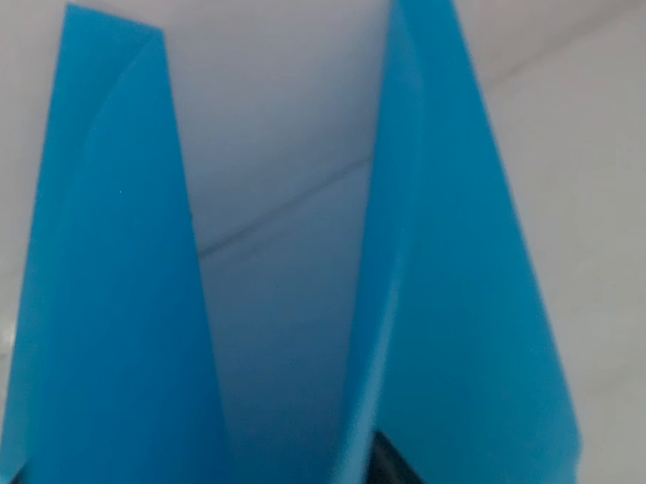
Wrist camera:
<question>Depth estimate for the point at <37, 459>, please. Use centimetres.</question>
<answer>7.8 cm</answer>
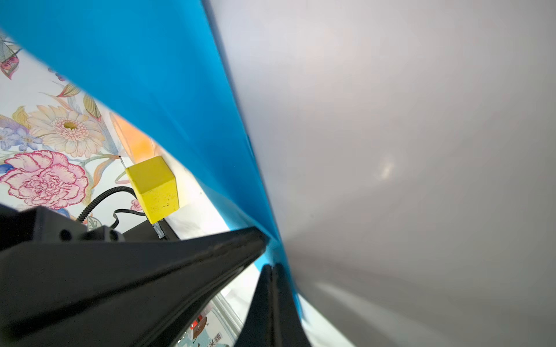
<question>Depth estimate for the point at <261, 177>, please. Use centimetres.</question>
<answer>7.7 cm</answer>
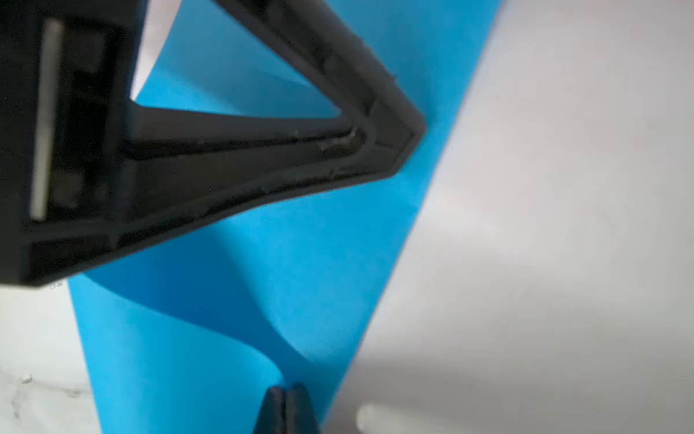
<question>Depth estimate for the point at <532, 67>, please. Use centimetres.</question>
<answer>8.7 cm</answer>
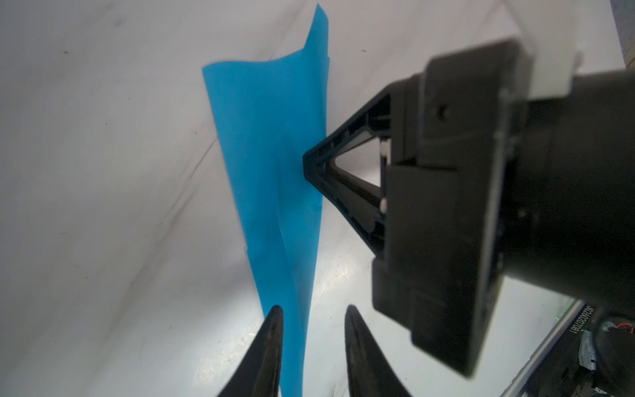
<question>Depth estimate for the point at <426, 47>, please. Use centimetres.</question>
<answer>18.0 cm</answer>
